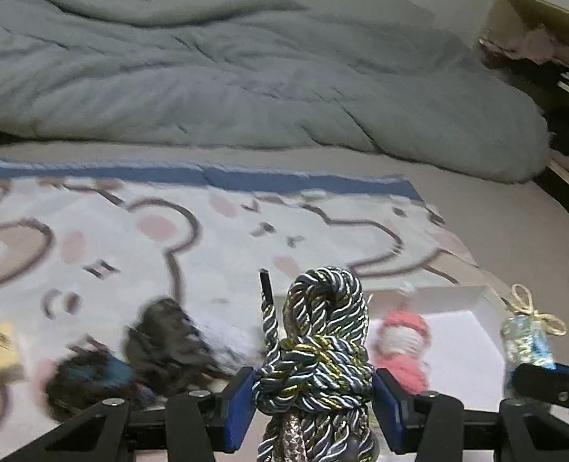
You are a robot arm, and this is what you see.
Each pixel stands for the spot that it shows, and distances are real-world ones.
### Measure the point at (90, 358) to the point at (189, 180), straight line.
about 13.4 inches

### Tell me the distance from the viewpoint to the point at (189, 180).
about 22.0 inches

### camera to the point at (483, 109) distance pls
about 39.9 inches

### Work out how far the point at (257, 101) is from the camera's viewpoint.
about 28.9 inches

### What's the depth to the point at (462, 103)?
about 39.8 inches

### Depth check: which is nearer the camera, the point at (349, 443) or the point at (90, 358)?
the point at (349, 443)

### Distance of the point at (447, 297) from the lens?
about 18.3 inches

